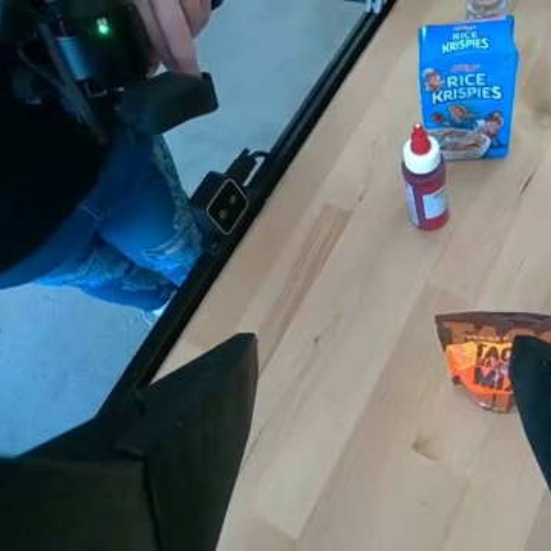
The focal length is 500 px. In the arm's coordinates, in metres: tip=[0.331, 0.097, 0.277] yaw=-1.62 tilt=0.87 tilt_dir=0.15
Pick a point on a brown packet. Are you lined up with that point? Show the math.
Brown packet: pixel (478, 334)
Spot straight below the gripper: (450, 481)
Gap right in the picture ≈ 0.028 m
Gap up in the picture ≈ 0.073 m
Picture right, in the arm's axes = (cos(yaw), sin(yaw)) = (cos(-1.62), sin(-1.62)) = (-0.049, -0.999)
Picture up, in the arm's axes = (-sin(yaw), cos(yaw)) = (0.999, -0.049)
Move = gap right × picture right + gap up × picture up = 0.028 × (-0.049, -0.999) + 0.073 × (0.999, -0.049) = (0.072, -0.032) m
New position = tip + move = (0.331, 0.097) + (0.072, -0.032) = (0.403, 0.065) m
Distance to move = √(0.072² + (-0.032)²) = 0.079 m
Lined up (within 0.02 m)? 0.079 ≥ 0.02, so no
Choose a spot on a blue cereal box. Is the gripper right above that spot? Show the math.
Blue cereal box: pixel (469, 52)
Spot straight below the gripper: (450, 481)
Gap right in the picture ≈ 0.049 m
Gap up in the picture ≈ 0.287 m
Picture right, in the arm's axes = (cos(yaw), sin(yaw)) = (cos(-1.62), sin(-1.62)) = (-0.049, -0.999)
Picture up, in the arm's axes = (-sin(yaw), cos(yaw)) = (0.999, -0.049)
Move = gap right × picture right + gap up × picture up = 0.049 × (-0.049, -0.999) + 0.287 × (0.999, -0.049) = (0.284, -0.063) m
New position = tip + move = (0.331, 0.097) + (0.284, -0.063) = (0.615, 0.034) m
Distance to move = √(0.284² + (-0.063)²) = 0.291 m
Lined up (within 0.02 m)? 0.291 ≥ 0.02, so no
